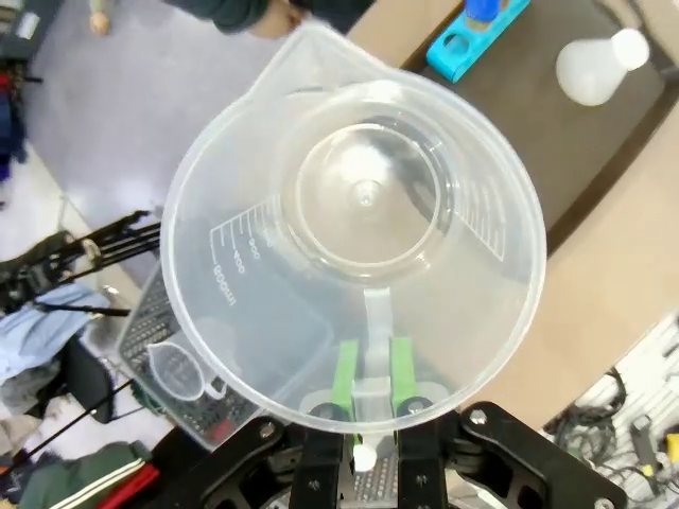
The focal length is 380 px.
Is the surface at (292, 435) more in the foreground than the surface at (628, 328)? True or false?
True
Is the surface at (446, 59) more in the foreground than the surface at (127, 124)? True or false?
True
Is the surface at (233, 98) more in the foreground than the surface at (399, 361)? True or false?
False
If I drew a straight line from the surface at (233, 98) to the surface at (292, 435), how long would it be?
Approximately 158.0 centimetres
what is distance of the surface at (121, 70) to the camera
Approximately 153.6 centimetres
